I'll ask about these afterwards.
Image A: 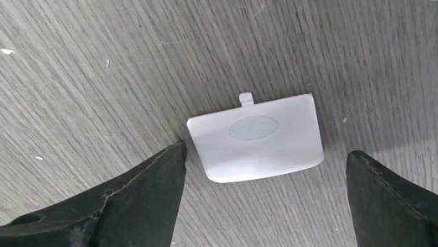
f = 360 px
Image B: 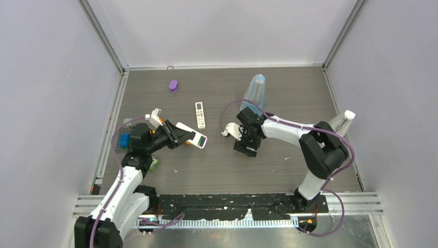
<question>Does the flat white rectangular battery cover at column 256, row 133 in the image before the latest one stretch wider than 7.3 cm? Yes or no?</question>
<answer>no</answer>
